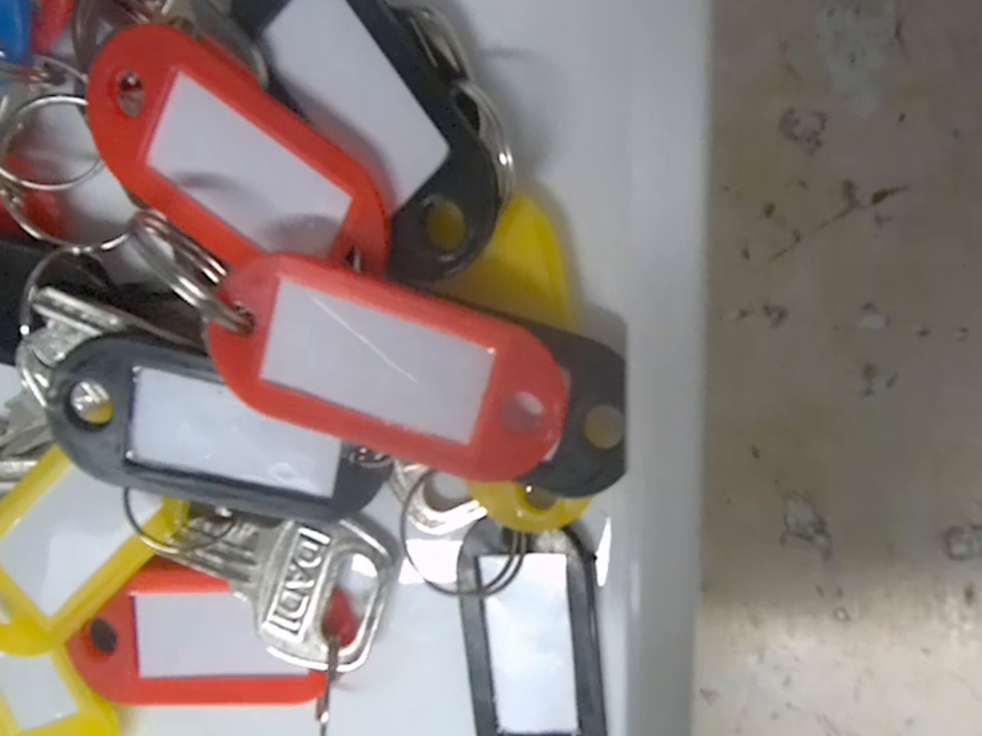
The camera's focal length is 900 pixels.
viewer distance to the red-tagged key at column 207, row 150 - 0.121 m
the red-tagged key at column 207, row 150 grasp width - 0.022 m
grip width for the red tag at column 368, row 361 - 0.021 m
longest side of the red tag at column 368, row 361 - 0.043 m
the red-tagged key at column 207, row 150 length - 0.041 m
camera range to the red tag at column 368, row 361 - 0.120 m
